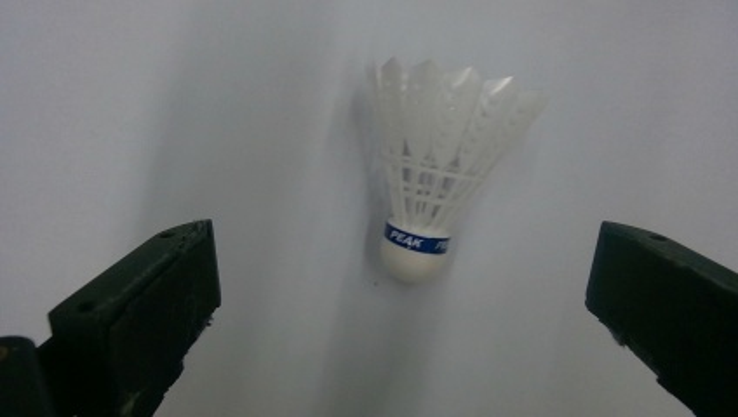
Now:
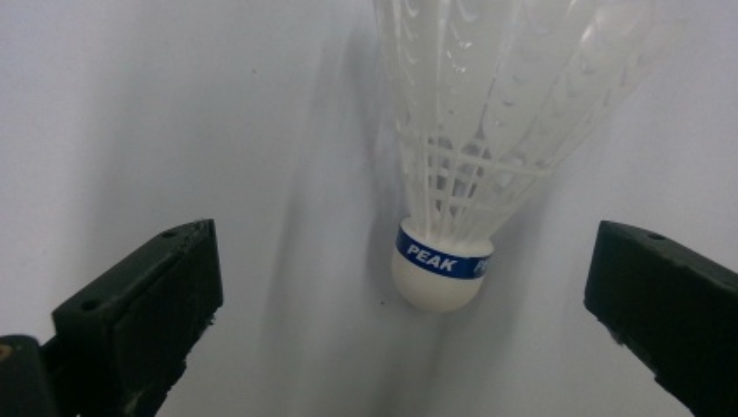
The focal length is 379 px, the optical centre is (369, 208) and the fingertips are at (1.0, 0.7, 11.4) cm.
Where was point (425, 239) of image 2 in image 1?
[402, 226]
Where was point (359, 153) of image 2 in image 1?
[359, 174]
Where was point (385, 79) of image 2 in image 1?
[376, 123]
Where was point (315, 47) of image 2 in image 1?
[329, 103]
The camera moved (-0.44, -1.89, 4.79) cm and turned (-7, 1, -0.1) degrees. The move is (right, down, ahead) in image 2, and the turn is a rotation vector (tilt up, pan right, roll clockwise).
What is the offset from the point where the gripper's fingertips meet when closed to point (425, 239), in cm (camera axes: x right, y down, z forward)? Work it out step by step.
Same point in image 1: (402, 226)
Lens distortion: small
Without the rotation = (402, 226) rotated by (7, -1, 0.1) degrees = (395, 180)
Shift in y = 180 − 239 = -59 px
Pixels from centre = 180 − 208 = -28 px
Depth = (focal length × move down − pixels from centre × move ahead) ÷ shift = (379 × (-1.89) − (-28) × 4.79) ÷ (-59) = (-716.31 − (-134.12)) ÷ (-59) = -582.19 ÷ (-59) = 9.9 cm
Right of the camera = (x − centre x) × depth ÷ focal length = (425 − 369) × 9.9 ÷ 379 = 1.5 cm
Down from the camera = (y − centre y) × depth ÷ focal length = (239 − 208) × 9.9 ÷ 379 = 0.8 cm
From the fingertips = (right, down, depth) − fingertips = (1.5, 0.8, 9.9) − (1.0, 0.7, 11.4) = (0.5, 0.1, -1.5) cm
Is that point where the fingertips would close? yes
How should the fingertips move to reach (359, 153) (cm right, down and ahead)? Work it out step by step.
Same point in image 1: (359, 174)
Lens distortion: small
Without the rotation = (359, 174) rotated by (7, -1, 0.1) degrees = (352, 127)
Shift in y = 127 − 153 = -26 px
Pixels from centre = 127 − 208 = -81 px
Depth = (focal length × move down − pixels from centre × move ahead) ÷ shift = (379 × (-1.89) − (-81) × 4.79) ÷ (-26) = (-716.31 − (-387.99)) ÷ (-26) = -328.32 ÷ (-26) = 12.6 cm
Right of the camera = (x − centre x) × depth ÷ focal length = (359 − 369) × 12.6 ÷ 379 = -0.3 cm
Down from the camera = (y − centre y) × depth ÷ focal length = (153 − 208) × 12.6 ÷ 379 = -1.8 cm
From the fingertips = (right, down, depth) − fingertips = (-0.3, -1.8, 12.6) − (1.0, 0.7, 11.4) = (-1.3, -2.5, 1.2) cm
Is that point where the fingertips would close? no
